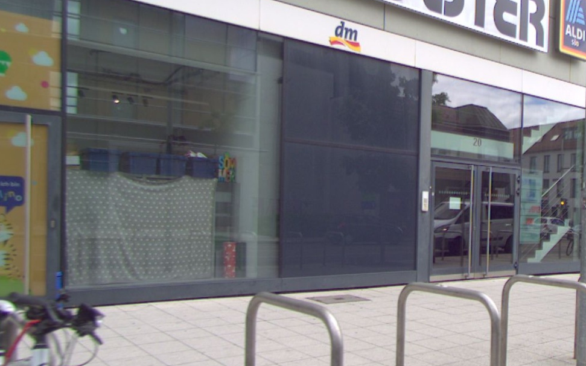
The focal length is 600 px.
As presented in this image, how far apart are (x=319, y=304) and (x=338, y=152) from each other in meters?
2.56

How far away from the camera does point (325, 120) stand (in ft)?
30.9

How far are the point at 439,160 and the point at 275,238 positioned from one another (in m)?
3.54

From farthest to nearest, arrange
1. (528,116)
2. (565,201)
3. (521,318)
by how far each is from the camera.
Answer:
(565,201) > (528,116) > (521,318)

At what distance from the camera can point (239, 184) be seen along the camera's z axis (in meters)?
9.58

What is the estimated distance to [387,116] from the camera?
10.1 m

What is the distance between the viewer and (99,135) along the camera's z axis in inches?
417

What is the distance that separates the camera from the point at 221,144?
10081mm

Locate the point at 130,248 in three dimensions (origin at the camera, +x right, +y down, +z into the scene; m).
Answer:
(-2.13, 0.85, 8.38)

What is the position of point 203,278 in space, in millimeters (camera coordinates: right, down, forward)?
(-1209, 1278, 8505)

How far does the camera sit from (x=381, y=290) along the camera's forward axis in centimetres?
936

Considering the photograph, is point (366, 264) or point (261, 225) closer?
point (261, 225)

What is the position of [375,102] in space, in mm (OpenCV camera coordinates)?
(1359, -1271, 9891)

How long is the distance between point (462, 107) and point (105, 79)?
31.9ft

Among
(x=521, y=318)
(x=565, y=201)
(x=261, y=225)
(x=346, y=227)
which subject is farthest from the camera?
(x=565, y=201)

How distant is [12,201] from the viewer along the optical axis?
23.1 feet

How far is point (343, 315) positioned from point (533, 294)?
3.86 meters

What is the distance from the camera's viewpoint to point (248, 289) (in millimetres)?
8630

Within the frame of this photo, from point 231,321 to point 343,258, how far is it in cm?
316

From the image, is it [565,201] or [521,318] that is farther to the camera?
[565,201]

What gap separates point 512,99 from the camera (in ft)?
39.0

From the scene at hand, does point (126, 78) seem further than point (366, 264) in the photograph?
Yes

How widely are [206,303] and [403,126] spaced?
179 inches
